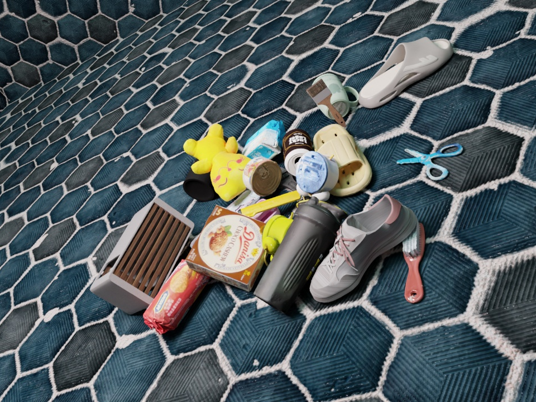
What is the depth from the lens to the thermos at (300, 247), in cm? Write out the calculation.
Edges: (326, 203), (273, 307)
Physical size across the line of sight ≈ 22.0 cm
Size in pixels = √((326 - 273)² + (307 - 203)²) = 117 px
Focal length ≈ 510 px
Distance = focal length · physical size / size in pixels = 510 · 22.0 / 117 = 95.9 cm
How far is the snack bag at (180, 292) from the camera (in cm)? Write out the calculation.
Edges: (194, 270), (153, 329)
Physical size across the line of sight ≈ 15.1 cm
Size in pixels = √((194 - 153)² + (329 - 270)²) = 72 px
Distance = focal length · physical size / size in pixels = 510 · 15.1 / 72 = 107.0 cm
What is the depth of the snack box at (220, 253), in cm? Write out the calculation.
Edges: (197, 237), (264, 263)
Physical size across the line of sight ≈ 15.0 cm
Size in pixels = √((264 - 197)² + (263 - 237)²) = 72 px
Distance = focal length · physical size / size in pixels = 510 · 15.0 / 72 = 106.2 cm
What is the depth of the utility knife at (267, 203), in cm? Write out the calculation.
Edges: (242, 214), (298, 193)
Physical size across the line of sight ≈ 13.4 cm
Size in pixels = √((298 - 242)² + (214 - 193)²) = 60 px
Distance = focal length · physical size / size in pixels = 510 · 13.4 / 60 = 113.9 cm
